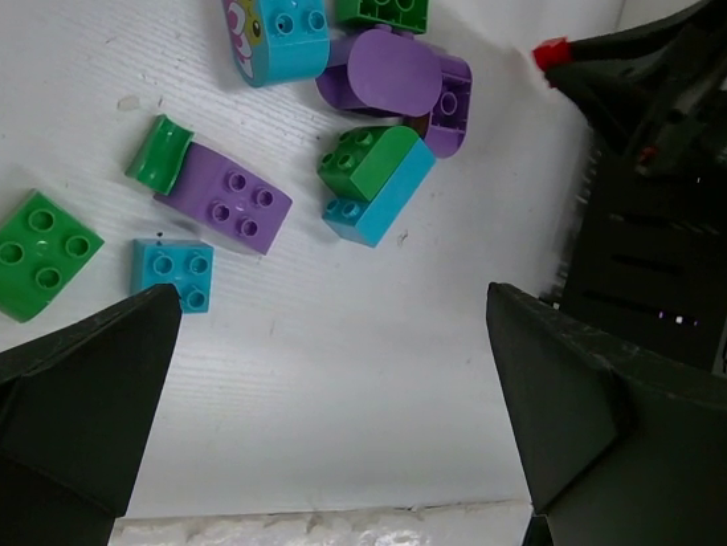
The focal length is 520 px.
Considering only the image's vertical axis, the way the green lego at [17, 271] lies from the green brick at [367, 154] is down.
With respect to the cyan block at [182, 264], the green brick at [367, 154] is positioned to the right in the frame.
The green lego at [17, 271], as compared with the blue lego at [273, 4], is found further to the left in the image.
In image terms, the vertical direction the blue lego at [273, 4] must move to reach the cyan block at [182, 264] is down.
